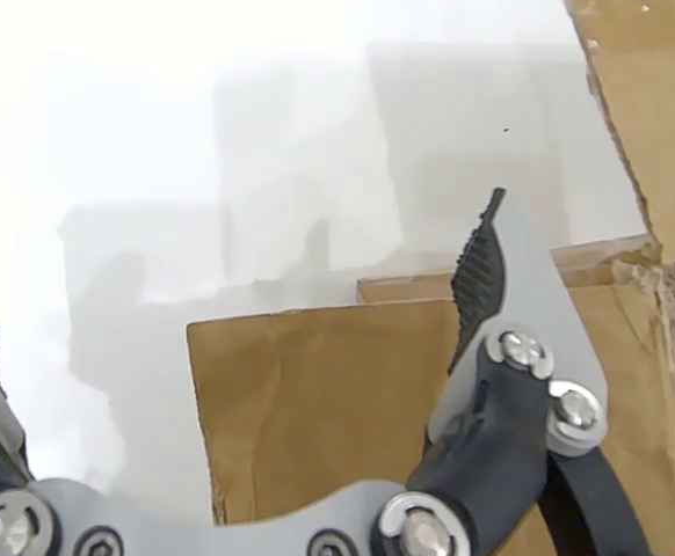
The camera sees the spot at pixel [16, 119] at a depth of 22.8 centimeters.
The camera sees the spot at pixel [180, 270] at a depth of 25.7 centimeters.
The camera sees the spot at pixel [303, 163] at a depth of 28.5 centimeters.
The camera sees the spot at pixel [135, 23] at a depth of 25.2 centimeters.
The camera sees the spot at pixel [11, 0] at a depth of 22.8 centimeters.
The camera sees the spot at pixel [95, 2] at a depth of 24.4 centimeters.
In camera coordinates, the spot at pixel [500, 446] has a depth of 8.1 centimeters.
